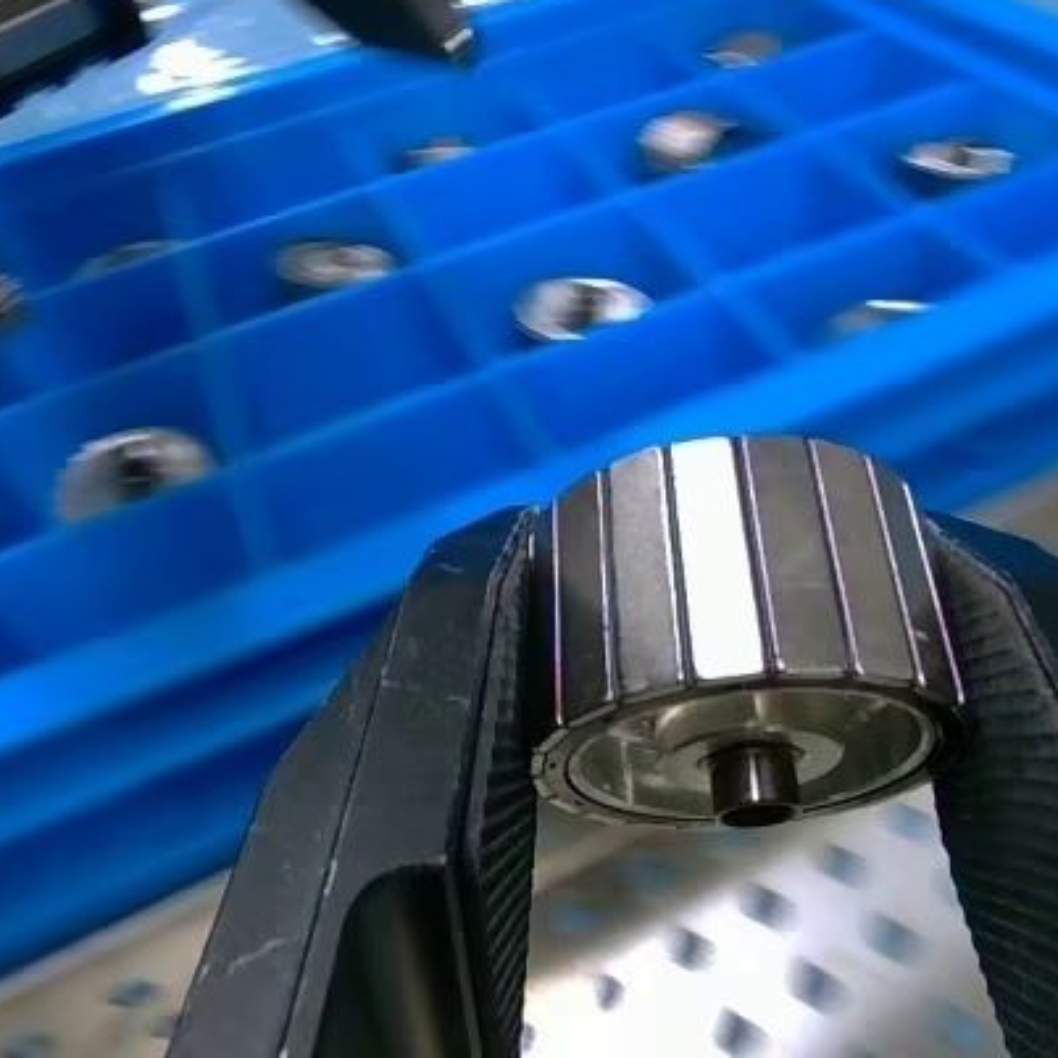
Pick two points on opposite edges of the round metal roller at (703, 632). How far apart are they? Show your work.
Real size ≈ 3.0 cm
Edges: (551, 632), (946, 632)
Apparent size = 946 − 551 = 395 px
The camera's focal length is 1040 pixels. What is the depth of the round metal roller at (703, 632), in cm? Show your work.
Depth = focal length × real size / apparent size = 1040 × 3.0 / 395 = 7.9 cm
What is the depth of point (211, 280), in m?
0.276
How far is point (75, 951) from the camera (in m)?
0.169
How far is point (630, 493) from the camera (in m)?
0.086
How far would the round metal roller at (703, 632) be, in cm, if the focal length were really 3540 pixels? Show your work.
Depth = focal length × real size / apparent size = 3540 × 3.0 / 395 = 26.9 cm
